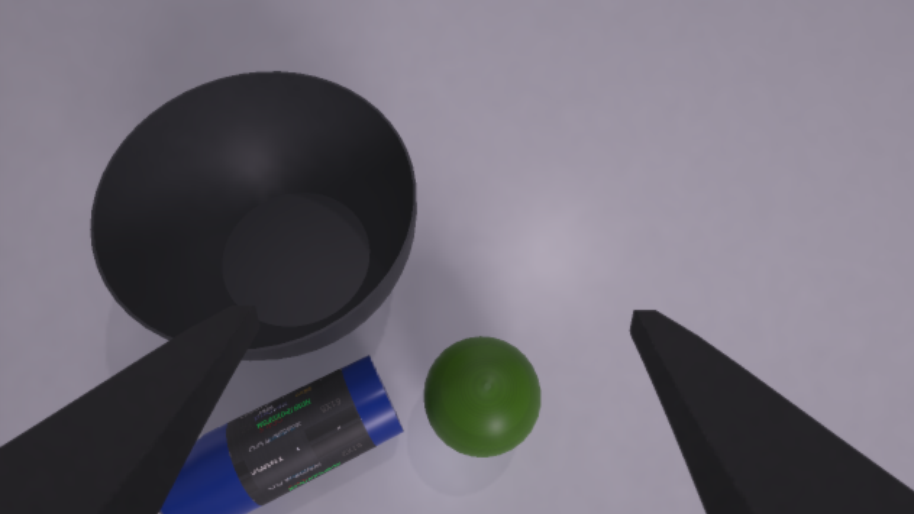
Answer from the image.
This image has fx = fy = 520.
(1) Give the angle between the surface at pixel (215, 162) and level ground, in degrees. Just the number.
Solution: 64
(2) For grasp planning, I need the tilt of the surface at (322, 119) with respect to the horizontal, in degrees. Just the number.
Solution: 76
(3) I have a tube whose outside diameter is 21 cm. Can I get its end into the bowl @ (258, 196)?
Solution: No.
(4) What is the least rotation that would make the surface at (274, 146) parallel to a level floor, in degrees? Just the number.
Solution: 62
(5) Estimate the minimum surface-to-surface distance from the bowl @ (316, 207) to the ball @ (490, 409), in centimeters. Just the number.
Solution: 4
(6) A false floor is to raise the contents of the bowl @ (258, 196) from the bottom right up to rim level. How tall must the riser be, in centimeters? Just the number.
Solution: 7
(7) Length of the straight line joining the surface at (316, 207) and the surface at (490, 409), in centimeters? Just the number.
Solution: 17
